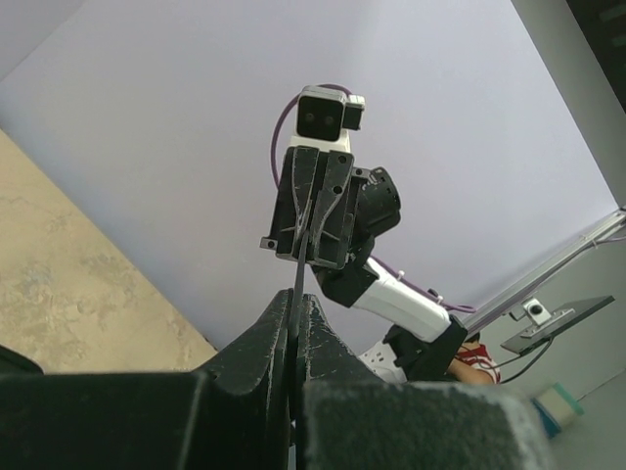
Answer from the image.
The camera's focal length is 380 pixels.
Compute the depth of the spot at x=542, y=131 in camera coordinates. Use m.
0.81
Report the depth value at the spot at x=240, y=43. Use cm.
74
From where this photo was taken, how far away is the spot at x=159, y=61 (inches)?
29
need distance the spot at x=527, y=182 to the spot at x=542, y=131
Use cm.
11
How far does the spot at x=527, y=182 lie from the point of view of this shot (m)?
0.84
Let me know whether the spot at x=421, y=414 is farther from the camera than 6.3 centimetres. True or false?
False
